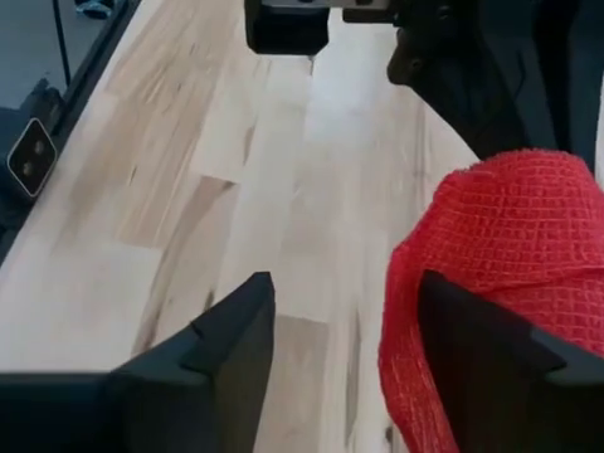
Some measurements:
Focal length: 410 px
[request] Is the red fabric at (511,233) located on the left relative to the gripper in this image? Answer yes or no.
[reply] No.
